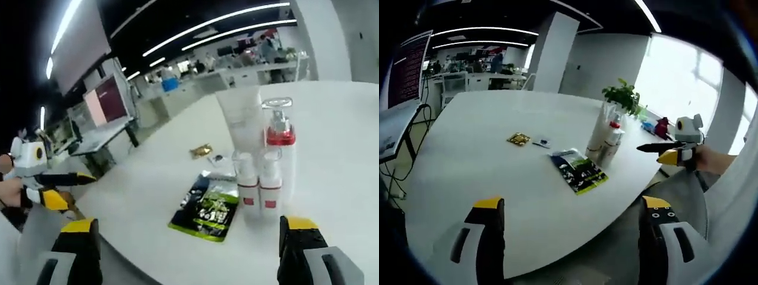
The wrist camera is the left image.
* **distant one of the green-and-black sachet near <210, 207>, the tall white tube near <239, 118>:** the green-and-black sachet
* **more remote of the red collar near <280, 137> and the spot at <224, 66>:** the spot at <224, 66>
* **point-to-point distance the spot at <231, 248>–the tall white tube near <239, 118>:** 7.2 inches
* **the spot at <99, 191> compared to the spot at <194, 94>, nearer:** the spot at <99, 191>
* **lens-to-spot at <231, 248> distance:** 7.2 inches
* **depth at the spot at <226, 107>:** 7.8 inches
